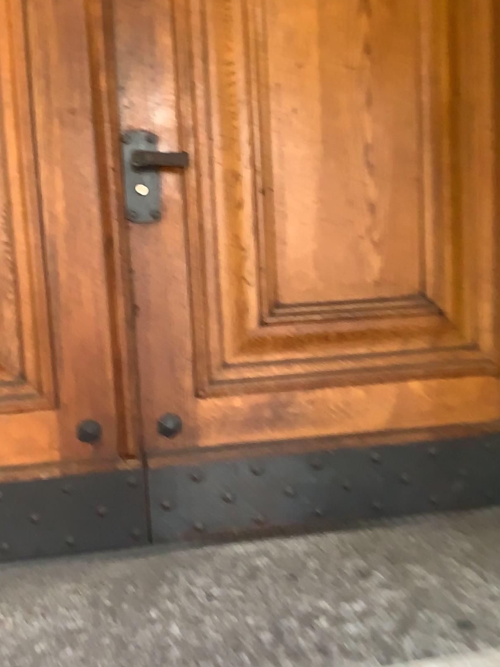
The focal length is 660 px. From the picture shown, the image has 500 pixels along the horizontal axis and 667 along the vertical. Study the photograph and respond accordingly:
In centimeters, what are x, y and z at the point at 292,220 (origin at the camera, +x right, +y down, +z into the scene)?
(11, -29, 170)

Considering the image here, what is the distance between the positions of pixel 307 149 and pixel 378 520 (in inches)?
39.8

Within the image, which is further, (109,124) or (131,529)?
(131,529)

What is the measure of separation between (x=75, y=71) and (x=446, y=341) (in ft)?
3.90

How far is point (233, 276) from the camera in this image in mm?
1701

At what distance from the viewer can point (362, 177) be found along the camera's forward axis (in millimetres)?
1713

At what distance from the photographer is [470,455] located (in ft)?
6.03

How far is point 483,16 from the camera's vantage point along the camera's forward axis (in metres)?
1.70

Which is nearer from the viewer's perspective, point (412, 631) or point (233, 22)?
point (412, 631)

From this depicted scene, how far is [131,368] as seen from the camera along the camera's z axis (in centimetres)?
167

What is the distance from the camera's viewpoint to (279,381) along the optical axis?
5.74ft

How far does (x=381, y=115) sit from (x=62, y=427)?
1151mm

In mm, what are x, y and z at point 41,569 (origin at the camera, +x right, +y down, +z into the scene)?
(-504, 571, 1601)

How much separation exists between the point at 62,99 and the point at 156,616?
3.96 ft

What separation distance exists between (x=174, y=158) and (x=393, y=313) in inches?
27.8

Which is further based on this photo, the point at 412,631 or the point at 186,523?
the point at 186,523

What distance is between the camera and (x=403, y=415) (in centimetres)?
182

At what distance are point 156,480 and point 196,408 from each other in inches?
8.3

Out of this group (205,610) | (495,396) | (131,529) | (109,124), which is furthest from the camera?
(495,396)

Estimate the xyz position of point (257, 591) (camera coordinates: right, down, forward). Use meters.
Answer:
(0.02, 0.58, 1.49)

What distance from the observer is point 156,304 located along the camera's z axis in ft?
5.48

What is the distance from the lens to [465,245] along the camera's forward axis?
178cm

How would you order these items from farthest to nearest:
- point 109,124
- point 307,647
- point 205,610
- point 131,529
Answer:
point 131,529 > point 109,124 > point 205,610 > point 307,647
